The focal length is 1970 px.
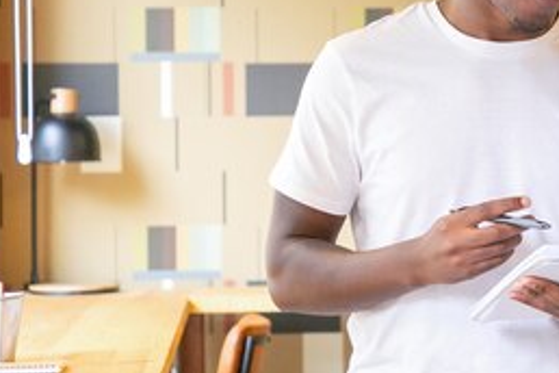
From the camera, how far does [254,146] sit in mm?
5596

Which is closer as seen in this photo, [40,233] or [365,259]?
[365,259]

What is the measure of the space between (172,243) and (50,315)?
90cm

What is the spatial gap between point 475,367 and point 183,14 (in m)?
3.33

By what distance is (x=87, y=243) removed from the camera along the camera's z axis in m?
5.61

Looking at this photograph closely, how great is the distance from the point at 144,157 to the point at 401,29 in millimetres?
3161

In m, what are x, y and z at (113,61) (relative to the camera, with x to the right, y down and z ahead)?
(-0.47, -0.35, 5.58)

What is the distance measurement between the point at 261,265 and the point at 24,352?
66.9 inches

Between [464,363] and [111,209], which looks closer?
[464,363]

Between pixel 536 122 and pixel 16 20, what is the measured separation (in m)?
3.34

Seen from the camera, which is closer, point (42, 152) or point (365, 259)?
point (365, 259)

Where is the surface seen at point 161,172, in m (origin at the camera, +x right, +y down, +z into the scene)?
(-0.33, -0.04, 5.61)

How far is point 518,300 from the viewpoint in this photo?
228 centimetres

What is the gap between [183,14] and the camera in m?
5.57

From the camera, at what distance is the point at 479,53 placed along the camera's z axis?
243cm

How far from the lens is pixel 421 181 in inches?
94.9

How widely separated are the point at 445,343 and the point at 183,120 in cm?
328

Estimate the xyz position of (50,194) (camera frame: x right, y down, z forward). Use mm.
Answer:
(-644, 21, 5597)

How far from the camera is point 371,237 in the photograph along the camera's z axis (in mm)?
2460

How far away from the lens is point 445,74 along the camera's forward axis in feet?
7.97

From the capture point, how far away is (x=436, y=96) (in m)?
2.42
